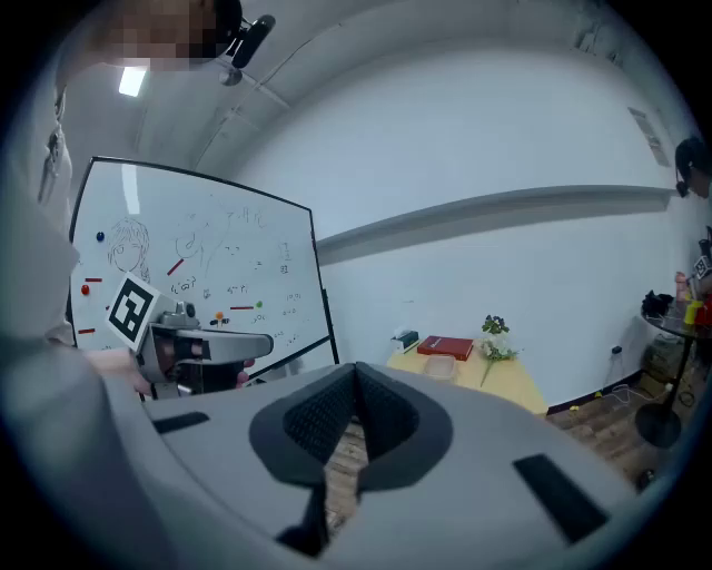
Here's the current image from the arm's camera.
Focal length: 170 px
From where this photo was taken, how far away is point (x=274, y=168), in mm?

1285 mm.

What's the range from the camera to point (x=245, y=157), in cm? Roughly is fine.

153 cm.

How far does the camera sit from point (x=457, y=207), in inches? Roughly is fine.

31 in.

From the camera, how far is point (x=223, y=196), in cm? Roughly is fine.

57 cm.

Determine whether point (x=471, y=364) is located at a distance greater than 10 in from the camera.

Yes.

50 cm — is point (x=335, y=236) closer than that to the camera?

No.

